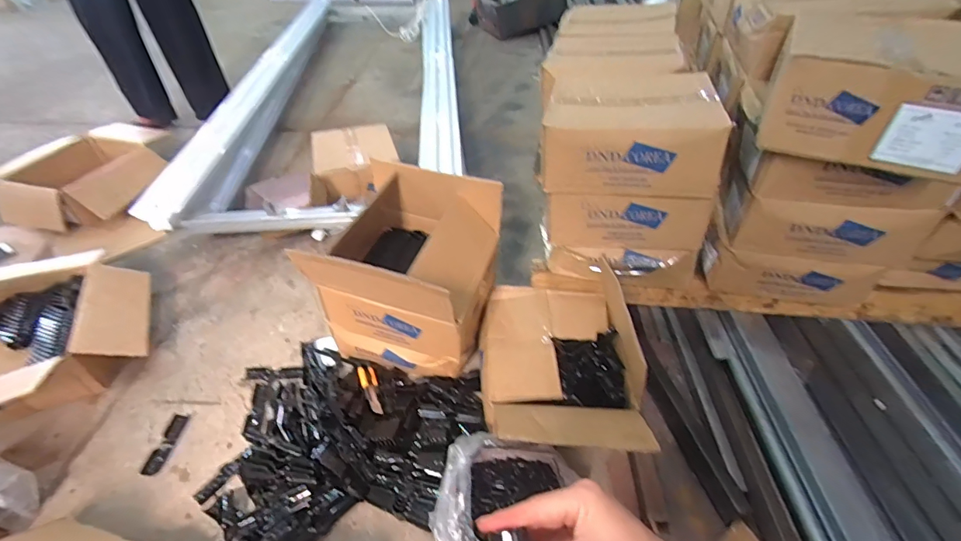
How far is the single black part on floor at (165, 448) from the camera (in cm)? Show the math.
Opposite edges: (184, 415), (146, 476)
Actual span across the line of sight ≈ 14.7 cm
Span in the image = √((184 − 146)² + (476 − 415)²) = 72 px
Focal length ≈ 450 px
Depth = focal length × actual span ÷ span in the image = 450 × 14.7 ÷ 72 = 91.9 cm
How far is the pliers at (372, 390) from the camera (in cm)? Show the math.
Opposite edges: (363, 365), (378, 414)
Actual span across the line of sight ≈ 10.8 cm
Span in the image = √((378 − 363)² + (414 − 365)²) = 51 px
Depth = focal length × actual span ÷ span in the image = 450 × 10.8 ÷ 51 = 95.3 cm
